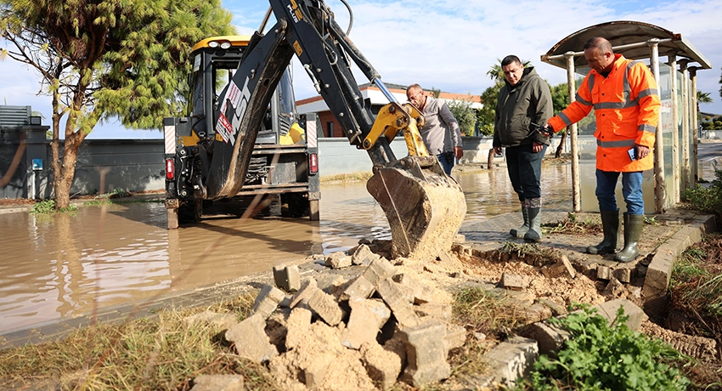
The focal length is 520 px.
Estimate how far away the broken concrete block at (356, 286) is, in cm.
283.5
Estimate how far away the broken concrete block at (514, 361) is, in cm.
257.2
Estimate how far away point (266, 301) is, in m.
3.061
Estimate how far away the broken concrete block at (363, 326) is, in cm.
264.8
